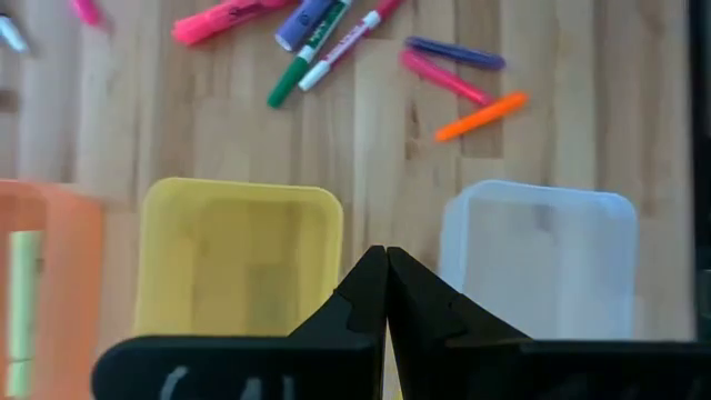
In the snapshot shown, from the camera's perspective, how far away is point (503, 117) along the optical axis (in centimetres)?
31.8

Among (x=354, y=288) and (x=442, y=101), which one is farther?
(x=442, y=101)

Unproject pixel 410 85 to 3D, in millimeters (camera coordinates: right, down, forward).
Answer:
(45, -103, 312)

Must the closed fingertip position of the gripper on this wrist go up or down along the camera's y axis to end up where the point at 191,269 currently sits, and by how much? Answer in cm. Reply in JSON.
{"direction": "down", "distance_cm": 3.3}

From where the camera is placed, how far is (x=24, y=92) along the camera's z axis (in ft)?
0.929

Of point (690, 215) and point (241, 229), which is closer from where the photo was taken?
point (241, 229)

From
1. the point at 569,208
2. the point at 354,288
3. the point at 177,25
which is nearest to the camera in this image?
the point at 354,288

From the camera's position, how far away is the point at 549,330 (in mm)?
312

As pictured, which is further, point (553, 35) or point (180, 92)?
point (553, 35)

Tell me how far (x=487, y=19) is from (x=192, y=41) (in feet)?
0.836

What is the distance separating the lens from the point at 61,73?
0.286 metres

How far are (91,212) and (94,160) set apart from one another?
0.154 ft

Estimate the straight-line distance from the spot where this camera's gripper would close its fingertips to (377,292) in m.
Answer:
0.036

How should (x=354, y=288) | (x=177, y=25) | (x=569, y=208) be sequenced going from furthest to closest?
(x=569, y=208) > (x=177, y=25) > (x=354, y=288)

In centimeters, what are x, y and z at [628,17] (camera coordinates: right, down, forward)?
(25.3, -17.5, 33.3)

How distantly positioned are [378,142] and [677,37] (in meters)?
0.304

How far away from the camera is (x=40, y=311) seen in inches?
8.55

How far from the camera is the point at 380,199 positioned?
0.305 meters

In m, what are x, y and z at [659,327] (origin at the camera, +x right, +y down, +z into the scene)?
(0.273, 0.112, 0.323)

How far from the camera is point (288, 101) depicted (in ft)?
0.990

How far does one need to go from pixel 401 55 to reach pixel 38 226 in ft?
1.064

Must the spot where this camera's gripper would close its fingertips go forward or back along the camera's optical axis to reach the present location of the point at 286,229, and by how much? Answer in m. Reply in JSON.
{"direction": "forward", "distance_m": 0.186}

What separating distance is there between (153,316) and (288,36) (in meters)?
0.234

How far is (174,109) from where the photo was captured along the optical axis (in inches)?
11.55

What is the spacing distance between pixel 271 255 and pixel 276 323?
0.056m

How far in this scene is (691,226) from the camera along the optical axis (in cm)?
32.9

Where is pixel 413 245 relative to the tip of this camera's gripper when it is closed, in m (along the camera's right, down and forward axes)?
(0.037, 0.016, 0.197)
